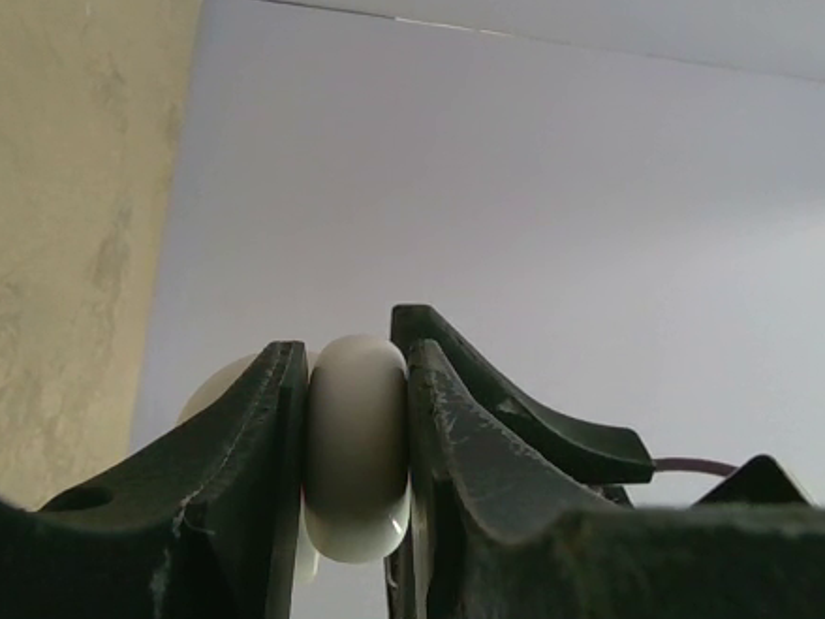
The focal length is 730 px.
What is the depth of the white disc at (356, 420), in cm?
13.7
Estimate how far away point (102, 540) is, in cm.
4.4
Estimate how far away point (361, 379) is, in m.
0.14
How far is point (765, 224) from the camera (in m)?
0.84
